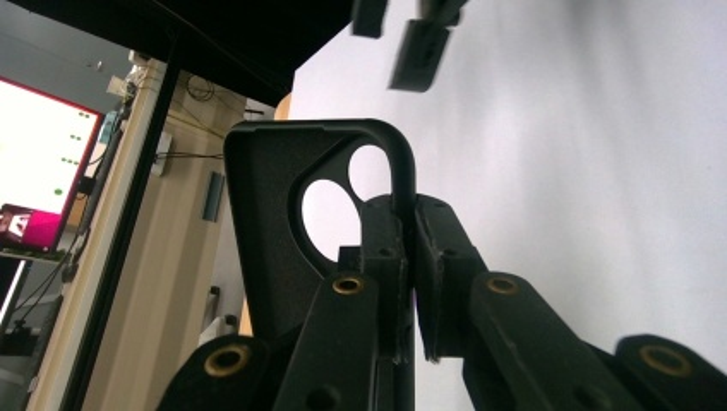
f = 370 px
Which one is closer up, the spot at pixel (290, 250) or the spot at pixel (448, 276)? Tell me briefly.
The spot at pixel (448, 276), it seems.
Which one is closer up, the spot at pixel (684, 194) or the spot at pixel (302, 302)? Tell me briefly.
The spot at pixel (302, 302), it seems.
Which one is closer up, the spot at pixel (168, 35) or the spot at pixel (515, 232)? Tell me briefly.
The spot at pixel (515, 232), it seems.
Distance from the spot at pixel (168, 35) to the spot at pixel (684, 194)? Tell me briefly.
They're about 58.6 inches apart.
